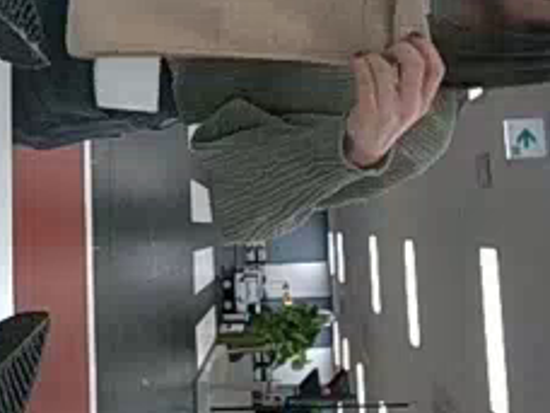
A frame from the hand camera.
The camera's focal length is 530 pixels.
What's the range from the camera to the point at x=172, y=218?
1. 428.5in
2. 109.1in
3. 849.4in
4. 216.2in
4
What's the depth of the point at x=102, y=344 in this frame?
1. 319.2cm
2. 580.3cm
1
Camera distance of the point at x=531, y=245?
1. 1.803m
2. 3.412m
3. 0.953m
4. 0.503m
2
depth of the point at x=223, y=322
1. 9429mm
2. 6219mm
1
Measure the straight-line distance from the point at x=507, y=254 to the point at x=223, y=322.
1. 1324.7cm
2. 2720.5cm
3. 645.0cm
3
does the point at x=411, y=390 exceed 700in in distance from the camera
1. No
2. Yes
1
